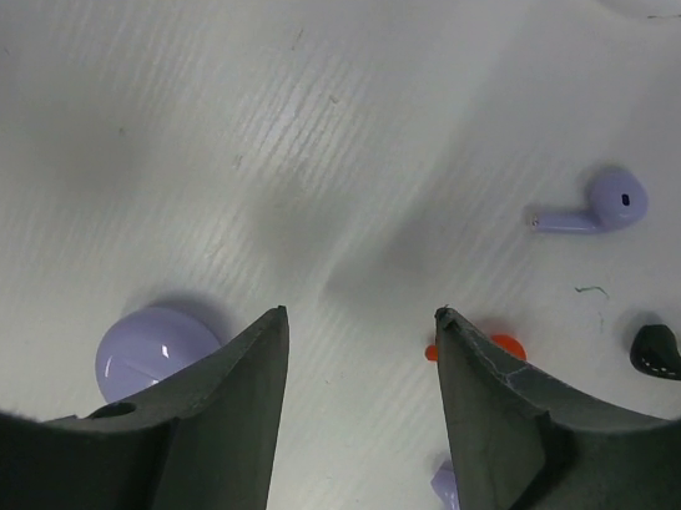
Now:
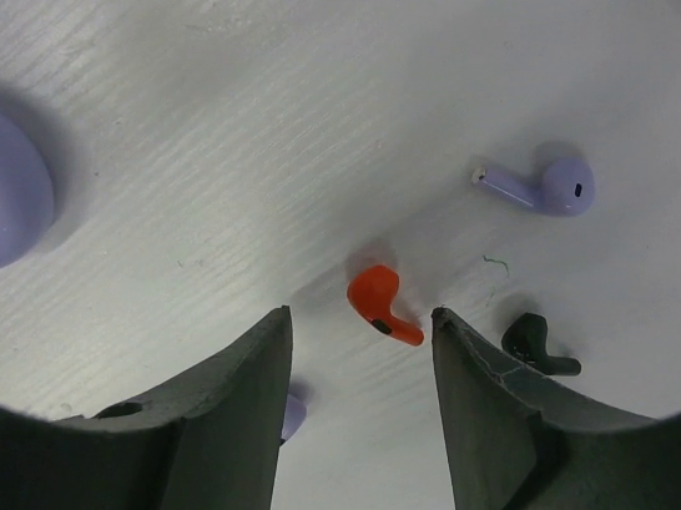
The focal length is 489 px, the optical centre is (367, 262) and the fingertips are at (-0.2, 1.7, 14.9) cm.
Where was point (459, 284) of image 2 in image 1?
[567, 320]
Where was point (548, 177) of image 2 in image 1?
[594, 199]
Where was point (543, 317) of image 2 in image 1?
[663, 325]
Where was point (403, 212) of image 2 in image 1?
[487, 277]
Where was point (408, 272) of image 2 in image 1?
[518, 328]
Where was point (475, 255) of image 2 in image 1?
[567, 289]
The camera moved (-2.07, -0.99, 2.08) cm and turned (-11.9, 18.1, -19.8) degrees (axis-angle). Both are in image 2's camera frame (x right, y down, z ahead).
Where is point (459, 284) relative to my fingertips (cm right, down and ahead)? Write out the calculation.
In image 1: (567, 320)
Lens distortion: small
Corrected for the turn = (567, 320) rotated by (11.9, -18.1, 19.8) degrees = (392, 253)
Parallax in x = 392 − 459 = -67 px
Pixels from centre = 392 − 367 = 25 px
Depth = (focal length × move right − pixels from centre × move ahead) / parallax = (489 × (-2.07) − 25 × 2.08) / (-67) = (-1012.23 − 52) / (-67) = -1064.23 / (-67) = 15.9 cm
Right of the camera = (x − centre x) × depth / focal length = (459 − 367) × 15.9 / 489 = 3.0 cm
Down from the camera = (y − centre y) × depth / focal length = (284 − 262) × 15.9 / 489 = 0.7 cm
Offset = (right, down, depth) − fingertips = (3.0, 0.7, 15.9) − (-0.2, 1.7, 14.9) = (3.2, -1.0, 1.0) cm
If I closed now, would that point be between the fingertips? maybe
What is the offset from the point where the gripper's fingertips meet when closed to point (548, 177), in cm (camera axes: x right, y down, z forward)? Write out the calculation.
In image 1: (594, 199)
Lens distortion: small
Corrected for the turn = (594, 199) rotated by (11.9, -18.1, 19.8) degrees = (456, 156)
Parallax in x = 456 − 548 = -92 px
Pixels from centre = 456 − 367 = 89 px
Depth = (focal length × move right − pixels from centre × move ahead) / parallax = (489 × (-2.07) − 89 × 2.08) / (-92) = (-1012.23 − 185.12) / (-92) = -1197.35 / (-92) = 13.0 cm
Right of the camera = (x − centre x) × depth / focal length = (548 − 367) × 13.0 / 489 = 4.8 cm
Down from the camera = (y − centre y) × depth / focal length = (177 − 262) × 13.0 / 489 = -2.3 cm
Offset = (right, down, depth) − fingertips = (4.8, -2.3, 13.0) − (-0.2, 1.7, 14.9) = (5.0, -4.0, -1.9) cm
If I closed now, would that point be between the fingertips? no
